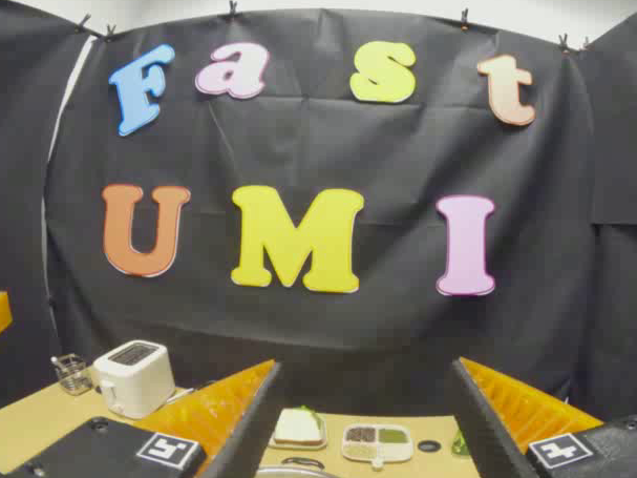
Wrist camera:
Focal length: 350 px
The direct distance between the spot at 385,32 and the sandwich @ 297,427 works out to 51.7 in.
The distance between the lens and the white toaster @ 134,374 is 25.3 in.
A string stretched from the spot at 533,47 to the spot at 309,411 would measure 57.0 in.
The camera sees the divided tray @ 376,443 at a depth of 24.7 in.
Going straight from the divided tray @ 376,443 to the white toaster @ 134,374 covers 22.6 in.
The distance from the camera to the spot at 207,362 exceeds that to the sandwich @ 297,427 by 10.6 in.
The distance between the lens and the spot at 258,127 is 38.0 in.
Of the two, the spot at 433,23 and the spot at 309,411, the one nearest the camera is the spot at 309,411.
